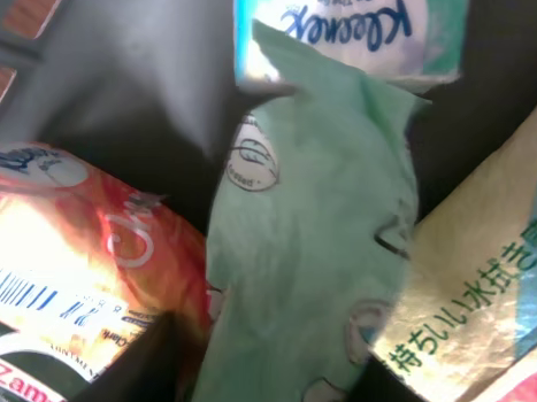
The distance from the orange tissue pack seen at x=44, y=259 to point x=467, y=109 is 119 millimetres.
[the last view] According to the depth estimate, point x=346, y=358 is 68 millimetres from the camera.
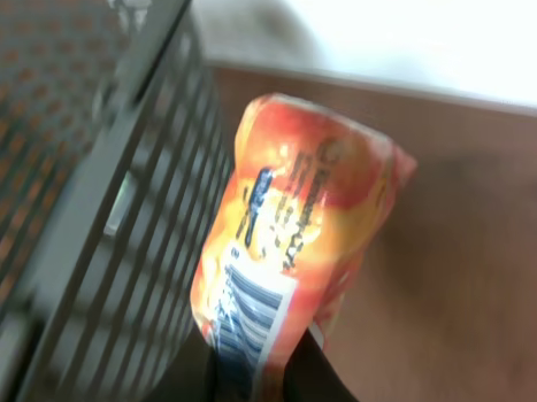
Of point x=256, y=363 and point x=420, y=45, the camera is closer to point x=256, y=363.
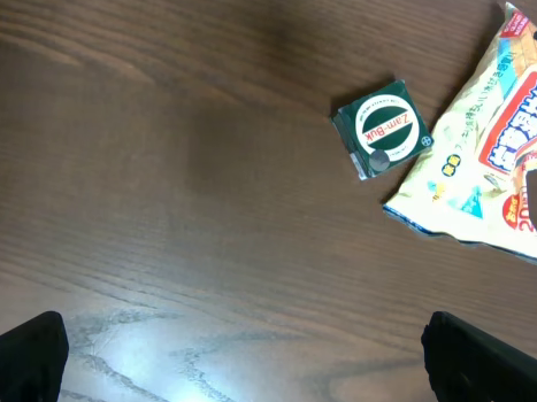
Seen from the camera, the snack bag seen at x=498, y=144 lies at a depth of 307 millimetres.
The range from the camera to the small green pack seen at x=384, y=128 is 314 millimetres.
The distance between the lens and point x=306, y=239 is 321 millimetres.
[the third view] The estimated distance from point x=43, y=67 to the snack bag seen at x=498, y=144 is 371 millimetres.
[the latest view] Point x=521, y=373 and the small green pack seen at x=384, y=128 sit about 268 millimetres from each other.
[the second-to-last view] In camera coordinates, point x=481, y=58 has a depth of 393 millimetres.
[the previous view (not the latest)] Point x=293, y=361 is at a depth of 68 millimetres.
